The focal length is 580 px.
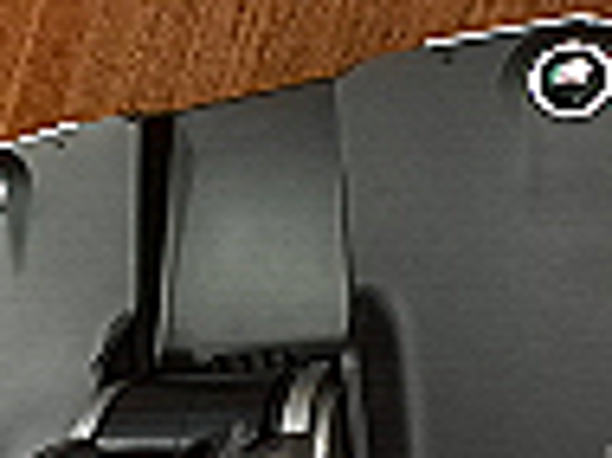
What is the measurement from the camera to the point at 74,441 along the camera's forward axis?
37.3 centimetres

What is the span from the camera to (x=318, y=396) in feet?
1.15

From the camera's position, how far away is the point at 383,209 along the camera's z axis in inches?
17.26

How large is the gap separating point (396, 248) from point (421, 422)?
0.12 meters

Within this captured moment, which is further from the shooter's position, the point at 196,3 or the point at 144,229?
the point at 196,3

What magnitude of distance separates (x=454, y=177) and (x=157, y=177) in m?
0.26

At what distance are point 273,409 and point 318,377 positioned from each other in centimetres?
3.5

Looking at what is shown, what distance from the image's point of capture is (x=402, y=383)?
41.0 centimetres

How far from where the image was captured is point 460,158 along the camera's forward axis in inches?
16.75

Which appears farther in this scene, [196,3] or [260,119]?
[196,3]

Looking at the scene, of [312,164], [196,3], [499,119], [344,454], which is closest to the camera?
[344,454]

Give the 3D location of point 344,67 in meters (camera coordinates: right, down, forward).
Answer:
(0.050, -0.209, 0.743)

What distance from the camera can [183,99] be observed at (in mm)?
813

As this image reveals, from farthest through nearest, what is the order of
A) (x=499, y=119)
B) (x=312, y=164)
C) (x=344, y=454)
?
(x=312, y=164)
(x=499, y=119)
(x=344, y=454)

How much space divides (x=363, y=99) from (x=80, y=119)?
56.4 centimetres

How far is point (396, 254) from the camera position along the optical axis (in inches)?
16.92

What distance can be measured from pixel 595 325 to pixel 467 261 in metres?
0.10

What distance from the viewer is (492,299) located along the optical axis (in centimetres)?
40.7

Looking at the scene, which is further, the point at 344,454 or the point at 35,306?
the point at 35,306

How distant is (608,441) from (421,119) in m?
0.26

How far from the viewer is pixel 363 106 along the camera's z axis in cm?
45.5

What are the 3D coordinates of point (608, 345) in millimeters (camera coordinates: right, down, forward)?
(202, 78, 383)

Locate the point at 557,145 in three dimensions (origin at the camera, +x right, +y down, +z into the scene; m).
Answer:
(0.178, -0.060, 0.403)
